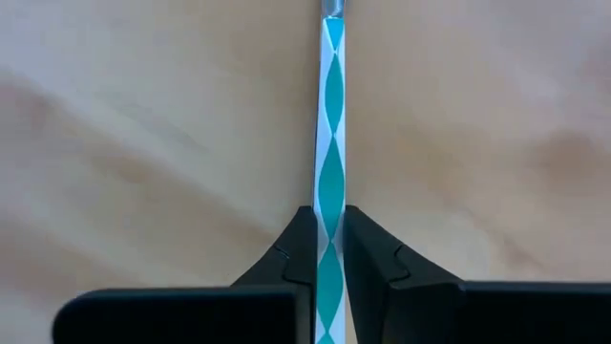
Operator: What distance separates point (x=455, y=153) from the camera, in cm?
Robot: roughly 10.1 centimeters
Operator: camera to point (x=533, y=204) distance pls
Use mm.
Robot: roughly 108 millimeters
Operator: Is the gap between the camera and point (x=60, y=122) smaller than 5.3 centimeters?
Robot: no
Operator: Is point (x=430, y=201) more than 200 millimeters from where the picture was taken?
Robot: no
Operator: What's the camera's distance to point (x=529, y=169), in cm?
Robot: roughly 10.4 centimeters
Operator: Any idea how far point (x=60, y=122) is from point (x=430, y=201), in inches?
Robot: roughly 4.7 inches
